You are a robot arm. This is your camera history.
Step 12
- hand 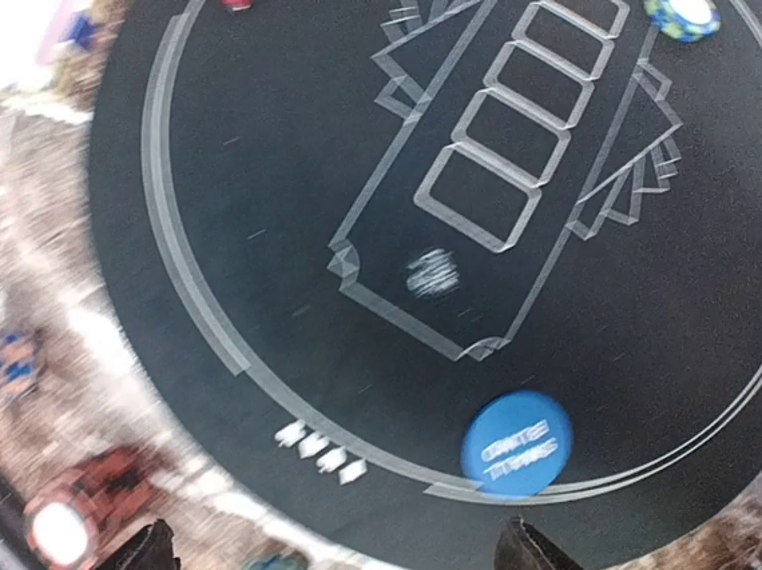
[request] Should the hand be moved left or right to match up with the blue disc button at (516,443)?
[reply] Right, that's it.
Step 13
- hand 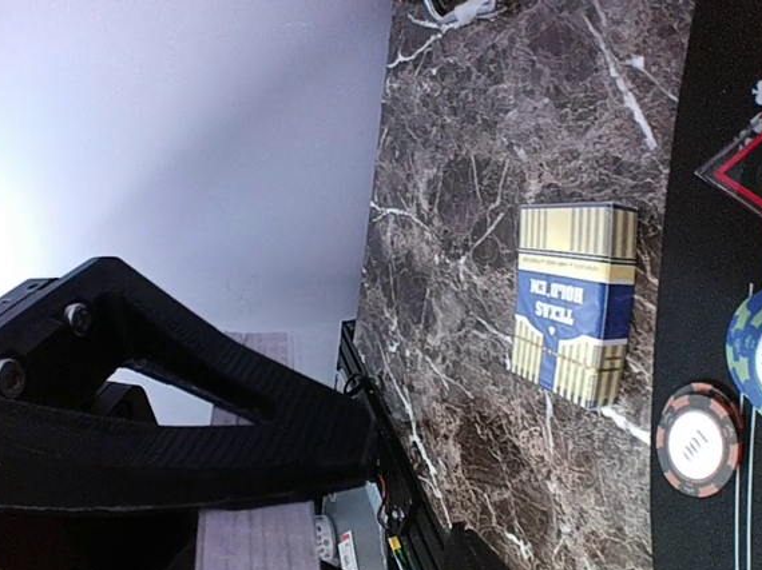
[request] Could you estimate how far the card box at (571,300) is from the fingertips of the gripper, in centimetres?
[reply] Distance is 15.5 centimeters.
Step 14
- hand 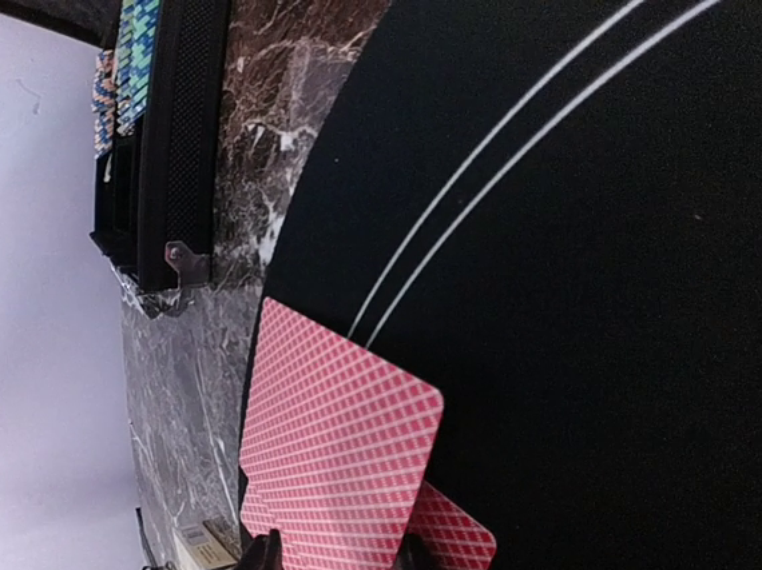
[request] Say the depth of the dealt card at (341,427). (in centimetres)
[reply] Approximately 10.7 centimeters.
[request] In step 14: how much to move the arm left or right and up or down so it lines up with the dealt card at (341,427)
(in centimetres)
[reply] Slide 0.1 centimeters to the right and 1.9 centimeters up.
